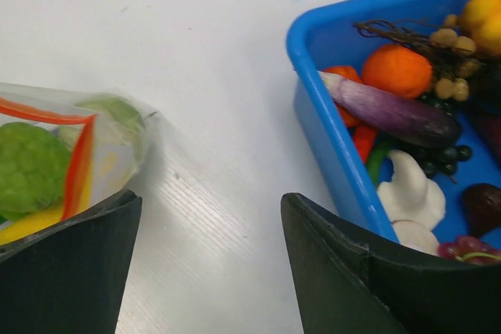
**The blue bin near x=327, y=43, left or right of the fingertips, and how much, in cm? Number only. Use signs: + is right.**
12.1

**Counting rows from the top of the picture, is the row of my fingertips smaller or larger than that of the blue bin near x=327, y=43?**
larger

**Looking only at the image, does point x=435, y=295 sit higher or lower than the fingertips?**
lower

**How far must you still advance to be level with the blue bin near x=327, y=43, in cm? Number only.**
22.4

